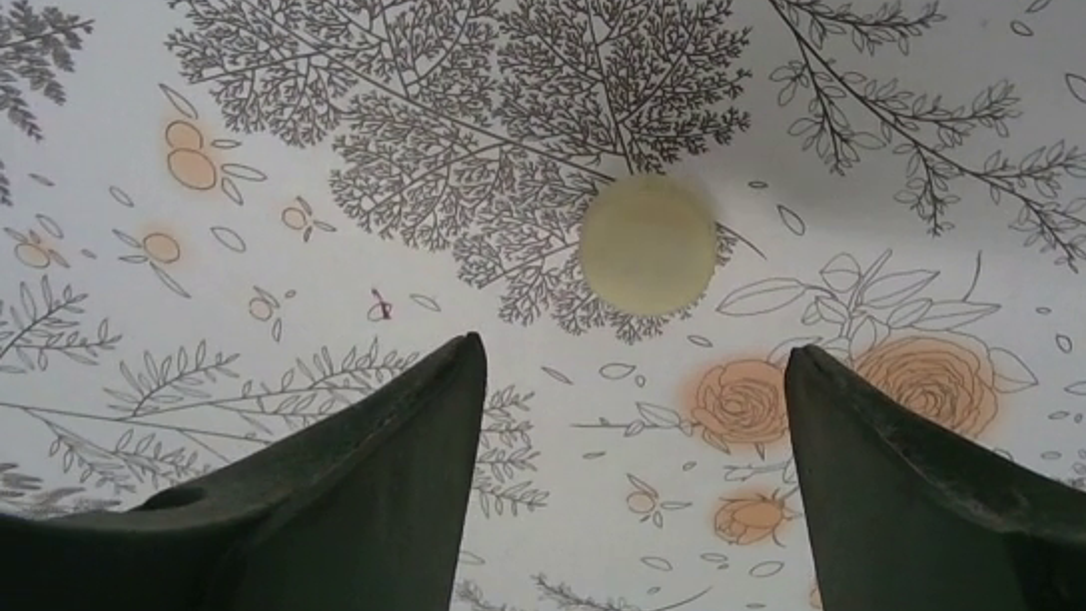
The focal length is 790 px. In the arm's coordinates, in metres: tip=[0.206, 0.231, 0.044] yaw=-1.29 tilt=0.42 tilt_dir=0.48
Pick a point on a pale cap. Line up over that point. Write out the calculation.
Pale cap: at (649, 248)
Going straight down, the gripper lands at: (645, 293)
Gap right in the picture ≈ 0.001 m
Gap up in the picture ≈ 0.010 m
Picture right, in the arm's axes = (cos(yaw), sin(yaw)) = (cos(-1.29), sin(-1.29)) = (0.277, -0.961)
Picture up, in the arm's axes = (-sin(yaw), cos(yaw)) = (0.961, 0.277)
Move = gap right * picture right + gap up * picture up = 0.001 * (0.277, -0.961) + 0.010 * (0.961, 0.277) = (0.010, 0.002) m
Goal = tip + move = (0.206, 0.231) + (0.010, 0.002) = (0.216, 0.233) m
Distance to move = sqrt(0.010^2 + 0.002^2) = 0.010 m
Lined up before moving (within 0.02 m)? 0.010 < 0.02, so yes
